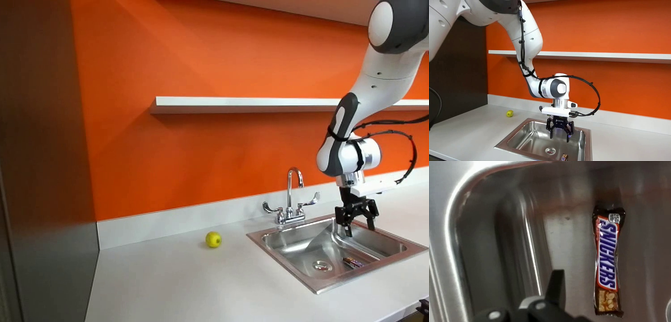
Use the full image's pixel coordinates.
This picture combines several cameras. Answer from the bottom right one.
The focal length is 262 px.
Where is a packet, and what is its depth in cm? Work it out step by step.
Position in the image: (608, 256)
Endpoints: (606, 315), (609, 209)
Apparent size = √((609 − 606)² + (315 − 209)²) = 106 px
Actual size ≈ 12.4 cm
Depth = focal length × actual size / apparent size = 262 × 12.4 / 106 = 30.6 cm
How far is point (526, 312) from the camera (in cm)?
11.9
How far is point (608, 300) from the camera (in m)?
0.307
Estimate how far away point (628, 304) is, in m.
0.320
